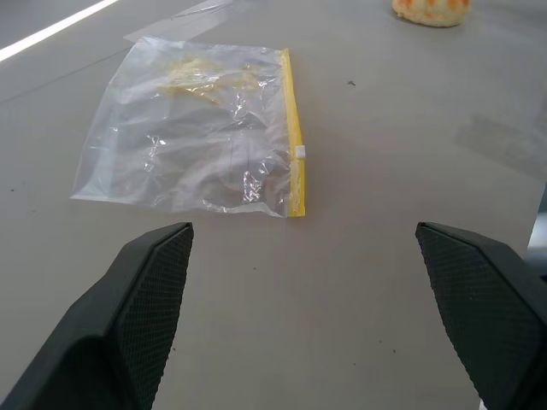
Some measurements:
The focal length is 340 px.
more distant of the spot at pixel column 261, row 180 / the spot at pixel column 190, row 102: spot at pixel column 190, row 102
sensor-to-spot at pixel column 491, row 133 distance (cm): 25.5
the spot at pixel column 333, row 153 observed depth (cm): 22.8
depth at the spot at pixel column 247, row 183 (cm): 20.7
estimated depth of the spot at pixel column 526, row 395 (cm): 6.0
range to the spot at pixel column 462, row 295 (cm): 7.8
line length the spot at pixel column 261, row 180 to the spot at pixel column 190, row 102 (cm): 10.0
